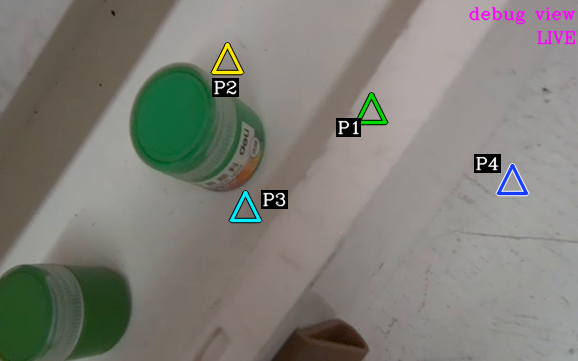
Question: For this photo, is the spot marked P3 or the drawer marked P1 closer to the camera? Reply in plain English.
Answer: When the spot marked P3 and the drawer marked P1 are compared by distance to the camera, the closer is the drawer marked P1.

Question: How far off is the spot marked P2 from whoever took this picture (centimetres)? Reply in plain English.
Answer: The distance between the lens and the spot marked P2 is 18.2 cm.

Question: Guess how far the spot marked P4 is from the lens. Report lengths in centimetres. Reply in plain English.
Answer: The spot marked P4 lies at roughly 13.2 cm from the camera.

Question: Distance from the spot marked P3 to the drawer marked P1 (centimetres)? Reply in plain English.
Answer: The distance separating the drawer marked P1 and the spot marked P3 is roughly 9.9 cm.

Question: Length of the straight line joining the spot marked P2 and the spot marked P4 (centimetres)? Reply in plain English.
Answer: The straight-line distance between the spot marked P2 and the spot marked P4 is 12.0 cm.

